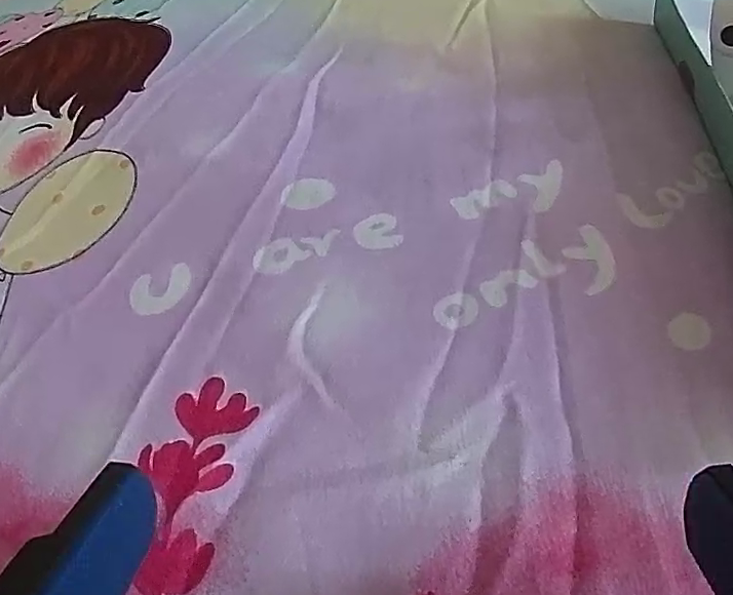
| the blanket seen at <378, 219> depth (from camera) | 210 mm. |
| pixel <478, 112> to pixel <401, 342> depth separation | 62 mm. |
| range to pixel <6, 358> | 185 mm. |
